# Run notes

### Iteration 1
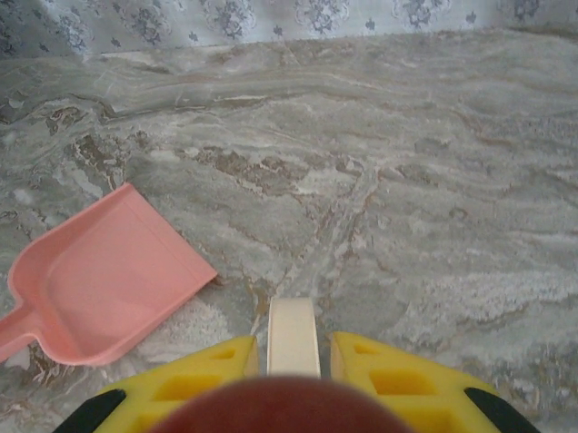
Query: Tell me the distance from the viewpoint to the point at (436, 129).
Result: The camera is 34.9 cm from the point at (436, 129).

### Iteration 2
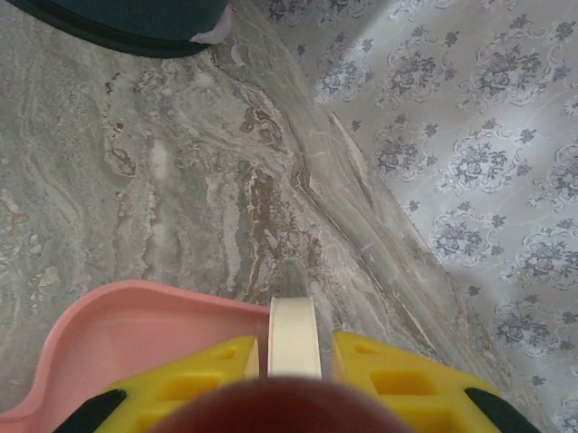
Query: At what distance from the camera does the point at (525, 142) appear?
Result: Roughly 32.8 cm from the viewpoint.

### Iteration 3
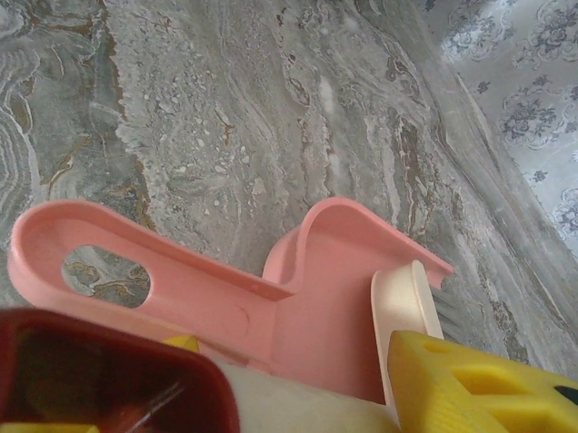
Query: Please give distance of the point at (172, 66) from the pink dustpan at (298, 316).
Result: roughly 13.7 cm

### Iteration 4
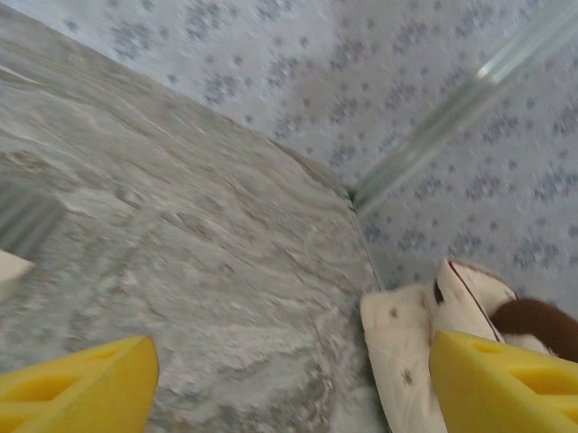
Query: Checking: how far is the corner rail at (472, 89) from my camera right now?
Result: Its depth is about 52.0 cm.
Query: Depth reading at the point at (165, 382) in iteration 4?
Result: Approximately 22.8 cm.
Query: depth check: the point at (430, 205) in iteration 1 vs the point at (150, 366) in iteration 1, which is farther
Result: My answer is the point at (430, 205) in iteration 1.
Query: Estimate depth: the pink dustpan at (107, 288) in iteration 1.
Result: Close to 30.4 cm.
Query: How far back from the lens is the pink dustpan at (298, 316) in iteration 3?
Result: Roughly 15.3 cm from the viewpoint.
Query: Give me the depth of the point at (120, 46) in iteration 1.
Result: 49.9 cm.
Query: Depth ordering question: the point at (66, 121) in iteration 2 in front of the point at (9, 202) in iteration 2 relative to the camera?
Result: No.
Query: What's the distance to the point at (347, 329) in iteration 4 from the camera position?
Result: Estimated at 37.4 cm.
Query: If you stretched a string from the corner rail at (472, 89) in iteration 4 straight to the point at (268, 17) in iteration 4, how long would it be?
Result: Approximately 31.6 cm.
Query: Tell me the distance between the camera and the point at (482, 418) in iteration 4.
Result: Around 7.0 cm.
